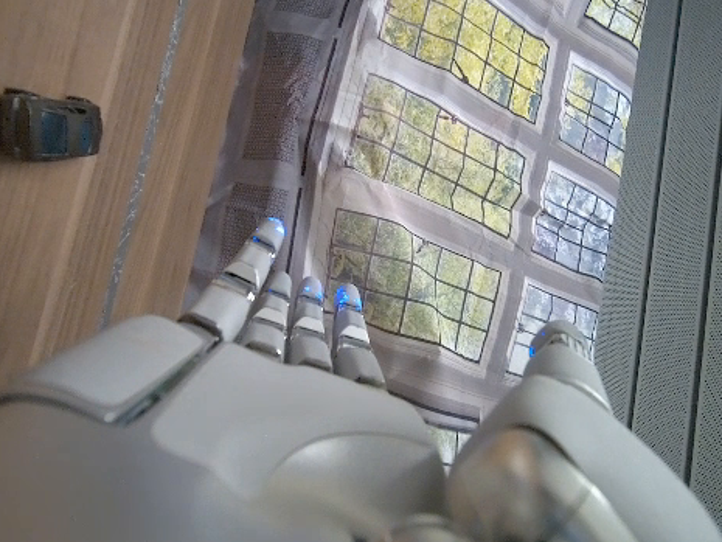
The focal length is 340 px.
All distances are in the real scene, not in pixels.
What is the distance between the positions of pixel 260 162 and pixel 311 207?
0.109m

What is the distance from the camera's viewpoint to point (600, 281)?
0.759m

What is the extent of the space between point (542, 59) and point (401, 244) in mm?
494

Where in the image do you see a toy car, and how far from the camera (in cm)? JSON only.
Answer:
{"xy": [44, 121], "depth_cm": 16.7}

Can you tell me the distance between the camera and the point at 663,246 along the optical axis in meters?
1.403

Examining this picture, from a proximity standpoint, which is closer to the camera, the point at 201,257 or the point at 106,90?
the point at 106,90

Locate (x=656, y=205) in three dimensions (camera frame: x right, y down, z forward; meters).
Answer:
(1.208, -0.245, 1.470)

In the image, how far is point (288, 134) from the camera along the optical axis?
1.866 ft

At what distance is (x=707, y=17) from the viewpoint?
1.459 m

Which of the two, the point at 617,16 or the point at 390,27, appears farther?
the point at 617,16

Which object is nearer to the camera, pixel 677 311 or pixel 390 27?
pixel 390 27

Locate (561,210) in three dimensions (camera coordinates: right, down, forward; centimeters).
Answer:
(41.3, -11.4, 73.4)

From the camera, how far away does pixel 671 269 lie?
1.352 m

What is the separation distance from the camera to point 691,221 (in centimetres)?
132.7

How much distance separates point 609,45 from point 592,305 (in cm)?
52.9

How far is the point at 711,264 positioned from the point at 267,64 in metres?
1.543

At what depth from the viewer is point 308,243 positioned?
1.900ft

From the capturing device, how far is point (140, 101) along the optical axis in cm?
29.3
